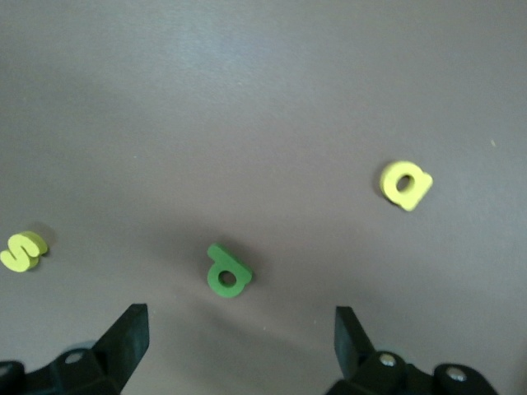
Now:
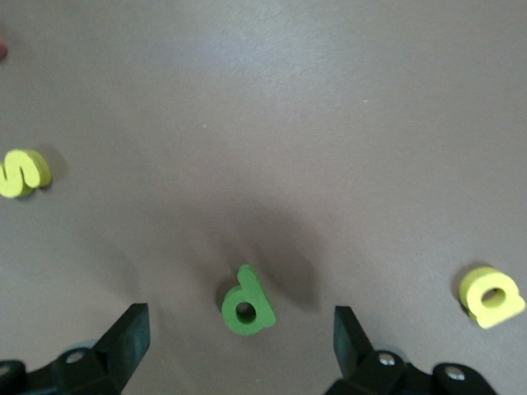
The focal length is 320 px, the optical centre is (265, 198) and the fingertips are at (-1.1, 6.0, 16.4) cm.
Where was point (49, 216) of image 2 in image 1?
[58, 273]
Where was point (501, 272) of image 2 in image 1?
[403, 161]
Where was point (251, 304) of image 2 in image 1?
[228, 270]
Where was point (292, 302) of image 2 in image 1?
[263, 257]
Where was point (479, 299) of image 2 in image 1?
[395, 188]
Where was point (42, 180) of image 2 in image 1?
[41, 249]
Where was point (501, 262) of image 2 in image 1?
[402, 153]
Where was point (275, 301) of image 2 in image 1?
[248, 261]
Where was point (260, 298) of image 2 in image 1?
[233, 264]
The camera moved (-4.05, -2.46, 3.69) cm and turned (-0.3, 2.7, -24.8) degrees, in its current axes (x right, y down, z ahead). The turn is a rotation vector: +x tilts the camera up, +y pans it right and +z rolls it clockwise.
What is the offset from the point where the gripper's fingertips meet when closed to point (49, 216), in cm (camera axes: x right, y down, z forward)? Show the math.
Match in image 1: (58, 273)
Lens distortion: small
Corrected for the turn = (58, 273) rotated by (0.3, -2.7, 24.8) degrees = (24, 174)
Shift in y = 174 - 216 = -42 px
Pixels from centre = 174 - 198 = -24 px
Depth = (focal length × move down - pixels from centre × move ahead) / shift = (320 × (-2.46) - (-24) × 3.69) / (-42) = (-787.2 - (-88.56)) / (-42) = -698.64 / (-42) = 16.6 cm
Right of the camera = (x - centre x) × depth / focal length = (49 - 265) × 16.6 / 320 = -11.2 cm
Down from the camera = (y - centre y) × depth / focal length = (216 - 198) × 16.6 / 320 = 0.9 cm
Offset = (right, down, depth) - fingertips = (-11.2, 0.9, 16.6) - (-1.1, 6.0, 16.4) = (-10.1, -5.1, 0.2) cm
Between the fingers? no
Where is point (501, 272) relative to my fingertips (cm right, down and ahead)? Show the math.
Match in image 1: (403, 161)
Lens distortion: small
Corrected for the turn = (403, 161) rotated by (0.3, -2.7, 24.8) degrees = (389, 217)
Shift in x = 389 - 501 = -112 px
Pixels from centre = 389 - 265 = 124 px
Depth = (focal length × move right - pixels from centre × move ahead) / shift = (320 × (-4.05) - 124 × 3.69) / (-112) = (-1296 - 457.56) / (-112) = -1753.56 / (-112) = 15.7 cm
Right of the camera = (x - centre x) × depth / focal length = (501 - 265) × 15.7 / 320 = 11.6 cm
Down from the camera = (y - centre y) × depth / focal length = (272 - 198) × 15.7 / 320 = 3.6 cm
Offset = (right, down, depth) - fingertips = (11.6, 3.6, 15.7) - (-1.1, 6.0, 16.4) = (12.7, -2.4, -0.7) cm
Between the fingers? no
